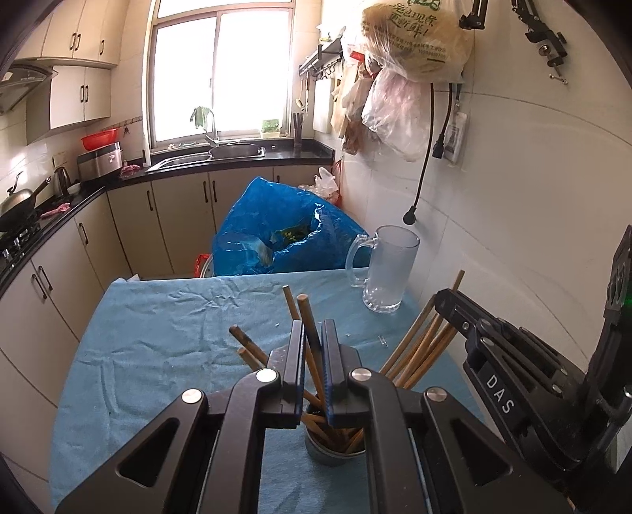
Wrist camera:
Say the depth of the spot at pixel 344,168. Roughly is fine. 1.14 meters
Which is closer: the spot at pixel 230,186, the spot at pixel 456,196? The spot at pixel 456,196
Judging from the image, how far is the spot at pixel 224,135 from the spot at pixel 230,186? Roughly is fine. 0.70 meters
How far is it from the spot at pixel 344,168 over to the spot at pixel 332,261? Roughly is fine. 0.70 meters
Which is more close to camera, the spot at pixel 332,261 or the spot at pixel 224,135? The spot at pixel 332,261
